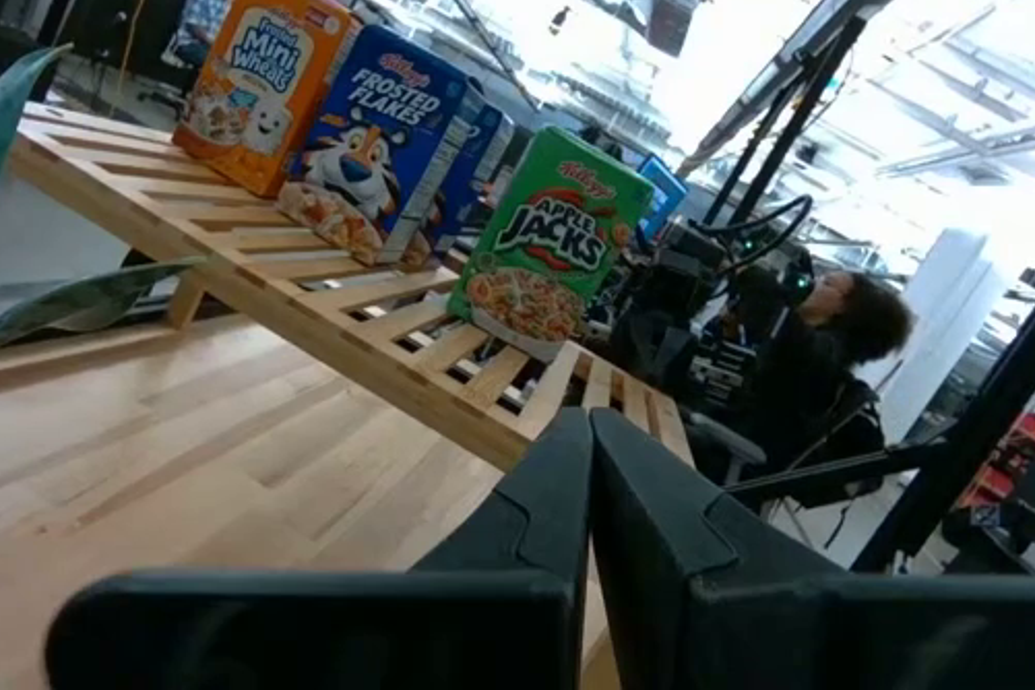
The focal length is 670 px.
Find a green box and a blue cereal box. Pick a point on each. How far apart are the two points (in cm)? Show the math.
Green box: at (573, 205), depth ≈ 44.2 cm
Blue cereal box: at (401, 104), depth ≈ 39.3 cm
Difference in the image plane ≈ 11.6 cm
Depth difference = 44.2 - 39.3 = 4.9 cm
Total distance = √(difference in the image plane² + depth difference²) = √(11.6² + 4.9²) = 12.6 cm
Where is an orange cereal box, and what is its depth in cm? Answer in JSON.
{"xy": [288, 32], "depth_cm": 39.3}
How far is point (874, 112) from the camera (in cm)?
474.6
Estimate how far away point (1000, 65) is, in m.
3.917
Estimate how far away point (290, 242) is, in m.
0.355
